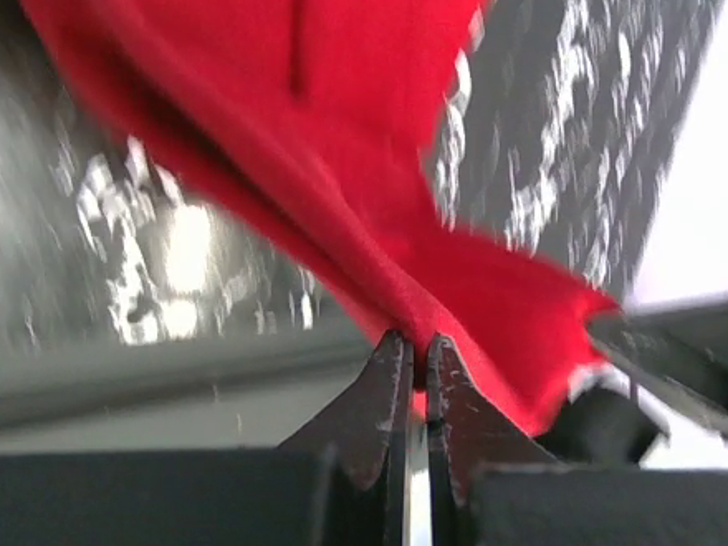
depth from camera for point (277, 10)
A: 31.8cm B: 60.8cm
A
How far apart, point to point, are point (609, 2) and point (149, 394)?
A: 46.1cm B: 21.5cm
A
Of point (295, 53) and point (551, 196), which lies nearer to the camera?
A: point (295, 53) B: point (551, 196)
A
